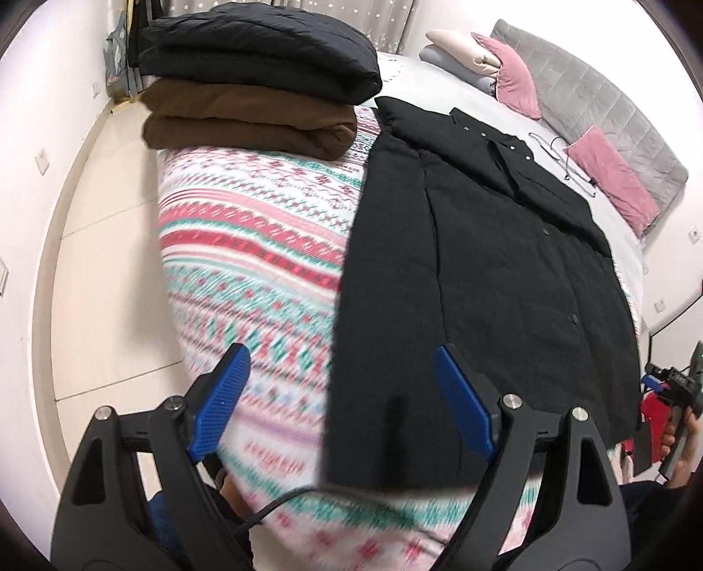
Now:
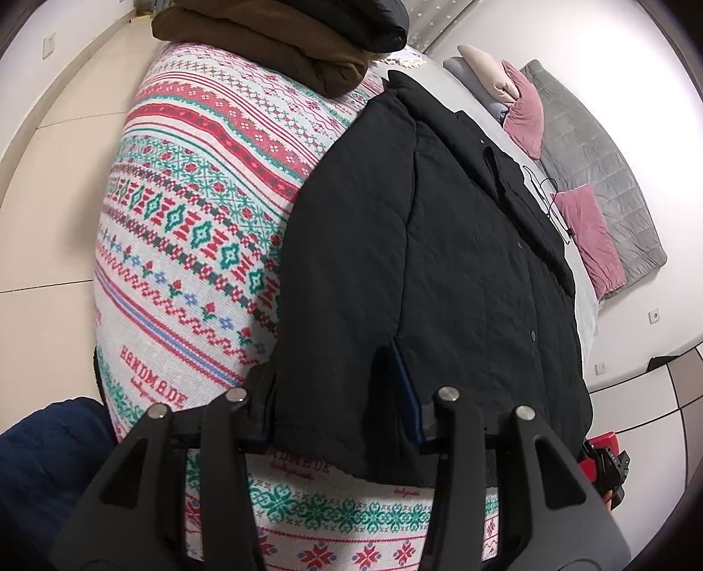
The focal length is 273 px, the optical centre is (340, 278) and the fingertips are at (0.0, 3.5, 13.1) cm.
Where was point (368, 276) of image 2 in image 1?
[414, 339]
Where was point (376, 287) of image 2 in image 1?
[423, 346]
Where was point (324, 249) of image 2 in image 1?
[376, 332]
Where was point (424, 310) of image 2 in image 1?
[466, 347]
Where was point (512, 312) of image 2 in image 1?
[548, 308]
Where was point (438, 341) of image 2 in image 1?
[482, 369]
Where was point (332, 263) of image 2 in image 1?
[384, 341]
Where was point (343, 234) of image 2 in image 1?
[386, 312]
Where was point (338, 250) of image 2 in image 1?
[386, 327]
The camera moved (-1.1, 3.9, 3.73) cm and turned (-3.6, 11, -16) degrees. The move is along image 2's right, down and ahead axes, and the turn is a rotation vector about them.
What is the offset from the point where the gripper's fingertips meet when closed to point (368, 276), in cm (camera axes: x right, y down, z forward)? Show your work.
Same point in image 1: (414, 339)
Lens distortion: too large to triangulate
Estimated depth ≈ 15.0 cm
Right of the camera = (x - centre x) * depth / focal length = (368 - 340) * 15.0 / 273 = 1.5 cm
Down from the camera = (y - centre y) * depth / focal length = (276 - 278) * 15.0 / 273 = -0.1 cm
Offset = (right, down, depth) - fingertips = (1.5, -0.1, 15.0) - (0.0, 3.5, 13.1) = (1.5, -3.6, 1.9) cm
Would closing now pinch that exact spot? no
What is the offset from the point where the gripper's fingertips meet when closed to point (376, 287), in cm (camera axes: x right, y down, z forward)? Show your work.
Same point in image 1: (423, 346)
Lens distortion: too large to triangulate
Estimated depth ≈ 15.0 cm
Right of the camera = (x - centre x) * depth / focal length = (376 - 340) * 15.0 / 273 = 2.0 cm
Down from the camera = (y - centre y) * depth / focal length = (287 - 278) * 15.0 / 273 = 0.5 cm
Offset = (right, down, depth) - fingertips = (2.0, 0.5, 15.0) - (0.0, 3.5, 13.1) = (2.0, -3.0, 1.9) cm
Would closing now pinch that exact spot? no
